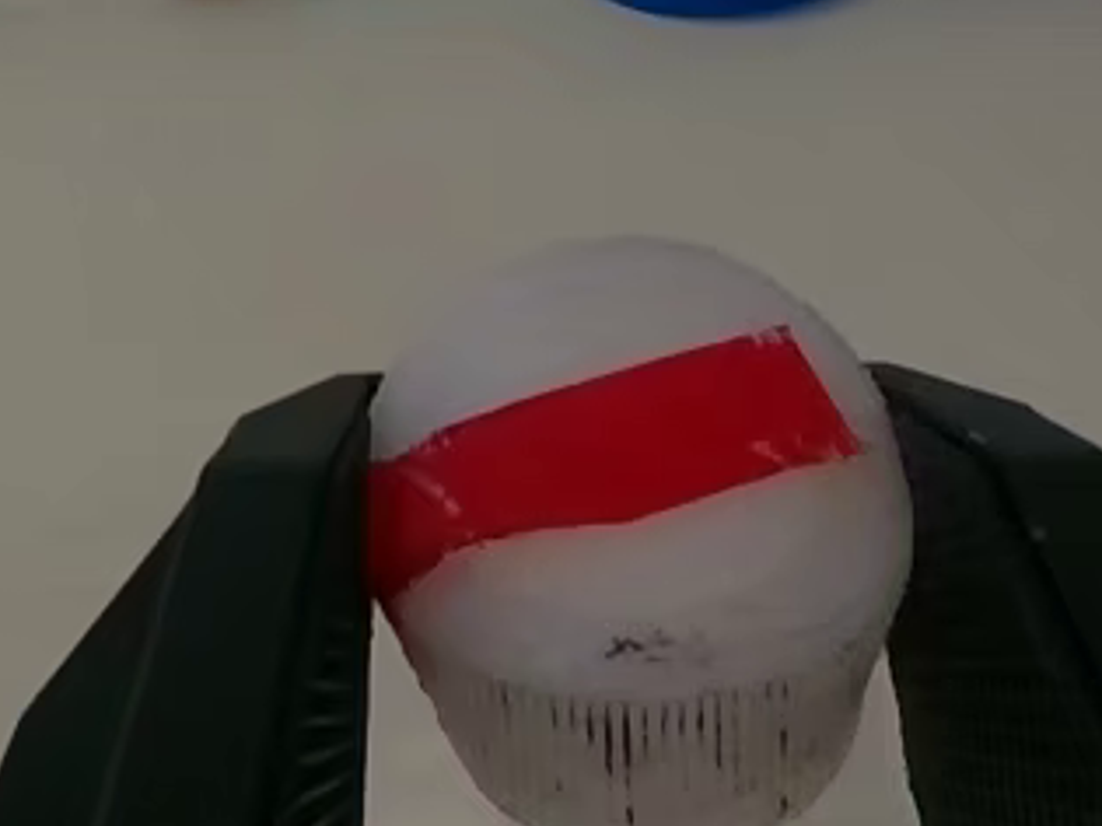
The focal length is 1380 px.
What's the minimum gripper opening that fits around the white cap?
approx. 3.2cm

